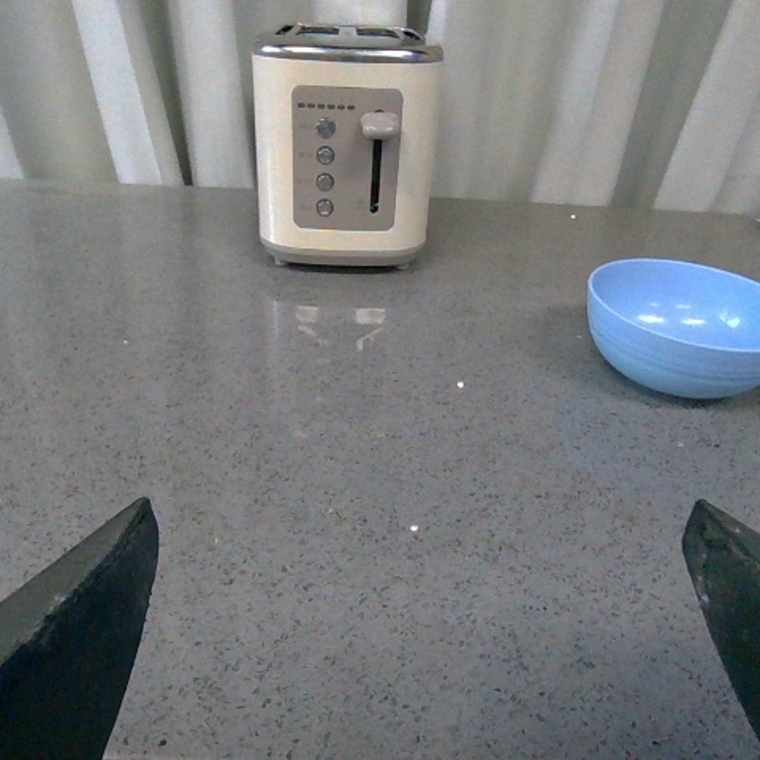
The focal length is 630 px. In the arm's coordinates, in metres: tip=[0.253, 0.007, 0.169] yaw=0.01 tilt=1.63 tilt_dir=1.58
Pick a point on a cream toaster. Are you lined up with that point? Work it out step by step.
Cream toaster: at (347, 95)
Going straight down, the gripper lands: below the image
Error right in the image ≈ -0.017 m
Error up in the image ≈ 0.439 m
Image right, in the arm's axes = (cos(yaw), sin(yaw)) = (cos(0.01), sin(0.01)) = (1.000, 0.010)
Image up, in the arm's axes = (-sin(yaw), cos(yaw)) = (-0.010, 1.000)
Move = error right × image right + error up × image up = -0.017 × (1.000, 0.010) + 0.439 × (-0.010, 1.000) = (-0.021, 0.439) m
New position = tip + move = (0.253, 0.007) + (-0.021, 0.439) = (0.232, 0.446) m
Length of the move = √((-0.021)² + 0.439²) = 0.440 m
Lined up (within 0.02 m)? 0.440 ≥ 0.02, so no
